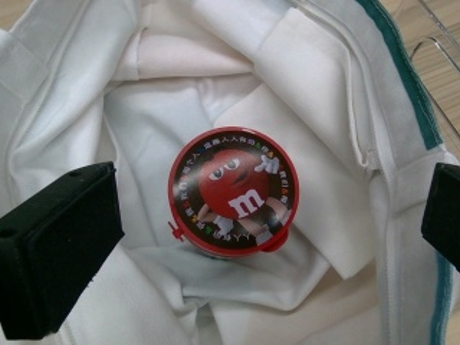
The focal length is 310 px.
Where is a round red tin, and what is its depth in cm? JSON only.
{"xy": [232, 180], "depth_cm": 15.1}
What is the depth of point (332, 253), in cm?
18.6
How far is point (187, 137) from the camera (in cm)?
23.7
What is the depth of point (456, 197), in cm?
7.9
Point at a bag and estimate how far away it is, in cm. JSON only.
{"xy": [115, 75], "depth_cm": 23.2}
